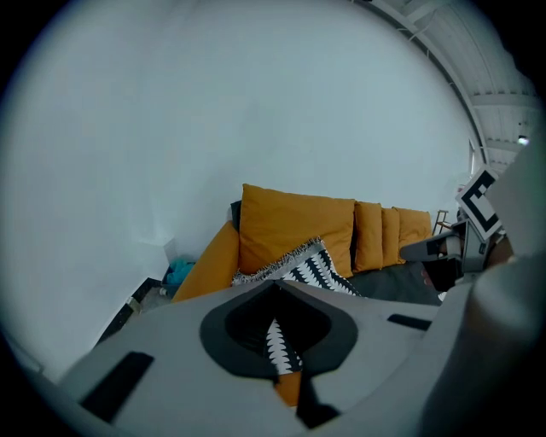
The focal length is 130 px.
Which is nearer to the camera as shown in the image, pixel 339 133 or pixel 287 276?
pixel 287 276

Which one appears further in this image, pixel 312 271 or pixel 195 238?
pixel 195 238

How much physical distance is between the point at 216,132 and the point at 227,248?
1.804ft

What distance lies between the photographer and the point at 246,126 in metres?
0.539

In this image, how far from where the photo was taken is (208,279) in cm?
28.6

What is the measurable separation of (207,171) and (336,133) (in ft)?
2.290

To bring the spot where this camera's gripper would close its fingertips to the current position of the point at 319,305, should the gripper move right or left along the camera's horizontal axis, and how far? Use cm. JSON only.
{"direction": "right", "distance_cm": 1.9}

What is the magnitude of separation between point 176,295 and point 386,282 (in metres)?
0.791

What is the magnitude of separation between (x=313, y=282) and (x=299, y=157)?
0.570 m

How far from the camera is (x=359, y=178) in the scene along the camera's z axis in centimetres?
65.1

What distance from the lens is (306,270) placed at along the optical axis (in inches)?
18.08

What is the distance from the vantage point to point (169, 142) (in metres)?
0.513

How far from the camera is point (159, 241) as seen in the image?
2.029 ft

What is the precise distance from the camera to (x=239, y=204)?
2.014 ft

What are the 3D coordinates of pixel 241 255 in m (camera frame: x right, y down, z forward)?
(-0.130, 0.151, 0.501)

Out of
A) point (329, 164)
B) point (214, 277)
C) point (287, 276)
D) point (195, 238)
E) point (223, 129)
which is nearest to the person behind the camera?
point (214, 277)

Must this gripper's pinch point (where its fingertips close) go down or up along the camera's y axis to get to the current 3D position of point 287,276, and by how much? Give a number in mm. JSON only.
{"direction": "down", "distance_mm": 165}

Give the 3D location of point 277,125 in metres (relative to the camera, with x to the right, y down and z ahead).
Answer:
(0.021, -0.454, 0.548)

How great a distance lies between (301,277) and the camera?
45.2 cm

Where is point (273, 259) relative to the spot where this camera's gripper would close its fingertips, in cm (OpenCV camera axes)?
(-0.8, 10.2, 35.7)

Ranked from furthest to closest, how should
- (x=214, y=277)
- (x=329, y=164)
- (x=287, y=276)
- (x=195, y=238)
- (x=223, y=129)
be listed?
(x=195, y=238) → (x=329, y=164) → (x=223, y=129) → (x=287, y=276) → (x=214, y=277)

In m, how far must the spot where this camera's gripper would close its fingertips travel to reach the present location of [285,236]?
0.374

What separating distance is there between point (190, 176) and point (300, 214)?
1.914 feet

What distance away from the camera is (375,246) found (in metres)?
0.534

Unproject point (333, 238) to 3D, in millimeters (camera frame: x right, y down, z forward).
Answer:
(247, 84, 501)

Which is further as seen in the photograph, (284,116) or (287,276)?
(284,116)

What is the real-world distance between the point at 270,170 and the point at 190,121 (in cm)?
49.2
